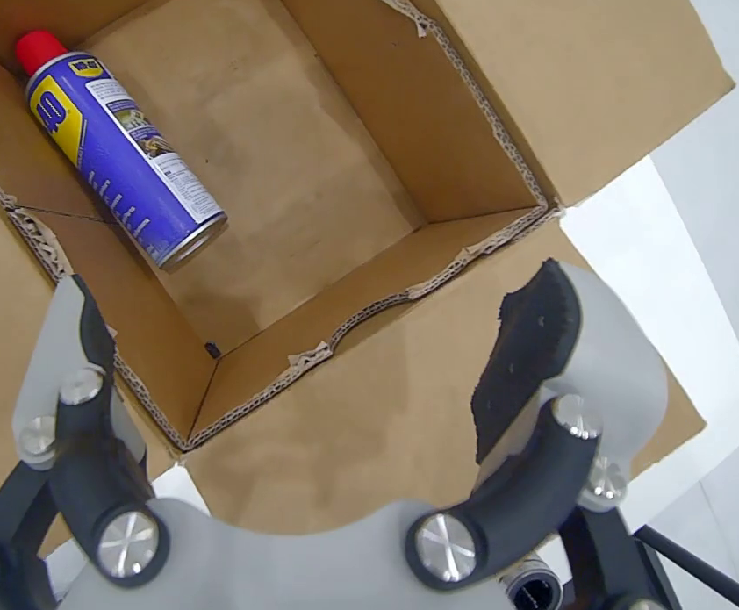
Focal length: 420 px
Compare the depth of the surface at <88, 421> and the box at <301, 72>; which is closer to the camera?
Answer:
surface at <88, 421>
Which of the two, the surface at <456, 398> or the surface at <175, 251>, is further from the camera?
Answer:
surface at <175, 251>
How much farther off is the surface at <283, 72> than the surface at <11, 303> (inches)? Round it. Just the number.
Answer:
6
